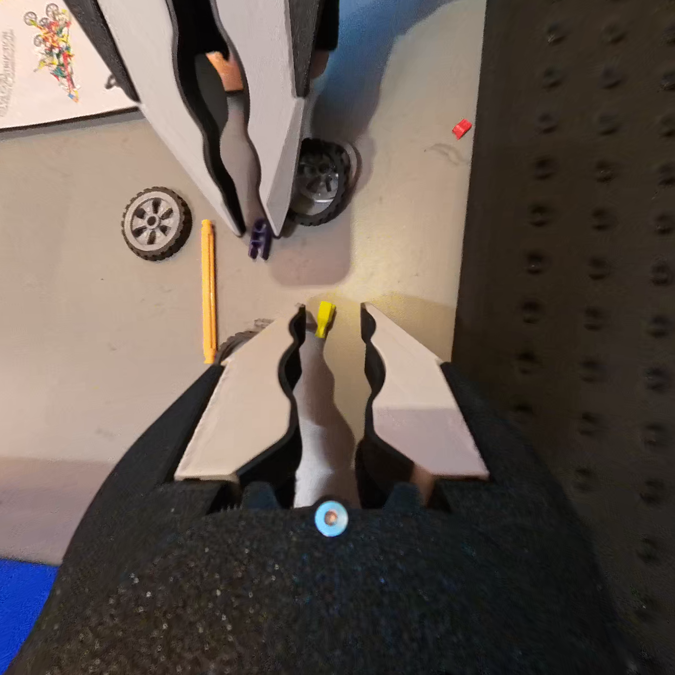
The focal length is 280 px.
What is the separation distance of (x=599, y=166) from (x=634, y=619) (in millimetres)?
182

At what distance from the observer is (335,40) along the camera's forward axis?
0.389ft

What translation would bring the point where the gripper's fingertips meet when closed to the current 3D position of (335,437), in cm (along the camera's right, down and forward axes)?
(-0.1, 6.9, 0.0)

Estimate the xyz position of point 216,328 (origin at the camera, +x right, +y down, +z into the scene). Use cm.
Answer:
(-7.2, -0.6, 16.9)

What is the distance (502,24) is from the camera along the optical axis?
138mm

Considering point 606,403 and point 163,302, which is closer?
point 606,403

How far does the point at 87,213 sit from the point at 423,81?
0.757 feet

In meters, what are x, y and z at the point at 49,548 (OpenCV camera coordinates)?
(-0.176, 0.129, 0.173)

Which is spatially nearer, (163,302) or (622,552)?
(622,552)

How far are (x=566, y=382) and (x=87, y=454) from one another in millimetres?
262

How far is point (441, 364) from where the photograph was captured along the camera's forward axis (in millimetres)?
94

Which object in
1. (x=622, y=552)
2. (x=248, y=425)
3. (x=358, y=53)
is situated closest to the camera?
(x=248, y=425)

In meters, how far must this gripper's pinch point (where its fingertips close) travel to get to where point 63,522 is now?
0.212

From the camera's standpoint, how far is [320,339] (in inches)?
6.24

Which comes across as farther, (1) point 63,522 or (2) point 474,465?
(1) point 63,522

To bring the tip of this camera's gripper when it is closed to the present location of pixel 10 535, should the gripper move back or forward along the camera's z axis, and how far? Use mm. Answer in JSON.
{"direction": "forward", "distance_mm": 26}

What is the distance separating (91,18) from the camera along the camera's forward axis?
99 millimetres

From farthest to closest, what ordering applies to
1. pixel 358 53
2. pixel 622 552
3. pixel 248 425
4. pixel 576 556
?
pixel 358 53
pixel 622 552
pixel 248 425
pixel 576 556

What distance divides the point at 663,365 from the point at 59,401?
0.318 m

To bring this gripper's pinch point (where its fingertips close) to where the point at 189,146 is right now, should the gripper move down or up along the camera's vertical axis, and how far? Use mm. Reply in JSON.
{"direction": "up", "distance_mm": 68}

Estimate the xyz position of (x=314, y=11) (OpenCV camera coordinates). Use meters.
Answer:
(-0.007, -0.108, 0.094)

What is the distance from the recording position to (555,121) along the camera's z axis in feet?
0.422

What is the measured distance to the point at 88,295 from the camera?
0.186 metres

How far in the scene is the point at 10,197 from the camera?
20.6cm

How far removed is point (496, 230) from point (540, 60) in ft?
0.273

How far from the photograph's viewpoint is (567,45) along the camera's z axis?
13.1 cm

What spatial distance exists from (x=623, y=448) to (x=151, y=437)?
166 millimetres
